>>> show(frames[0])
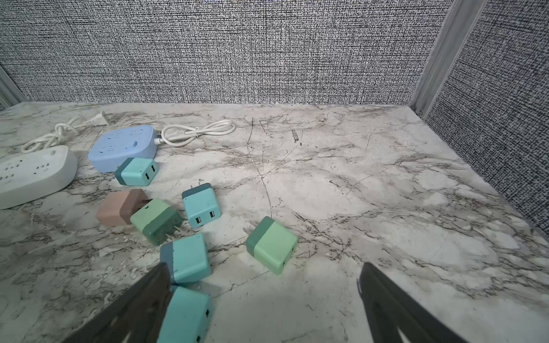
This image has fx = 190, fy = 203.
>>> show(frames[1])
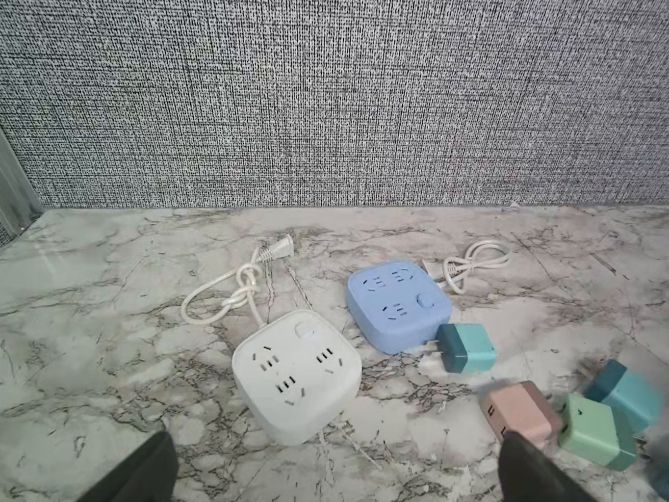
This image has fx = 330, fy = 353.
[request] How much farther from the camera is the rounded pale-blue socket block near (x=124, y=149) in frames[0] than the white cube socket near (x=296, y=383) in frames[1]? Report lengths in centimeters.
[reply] 5.8 cm
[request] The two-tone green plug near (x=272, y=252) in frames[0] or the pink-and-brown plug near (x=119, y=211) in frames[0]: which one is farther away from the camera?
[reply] the pink-and-brown plug
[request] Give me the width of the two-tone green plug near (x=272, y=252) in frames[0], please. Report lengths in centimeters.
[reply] 4.8 cm
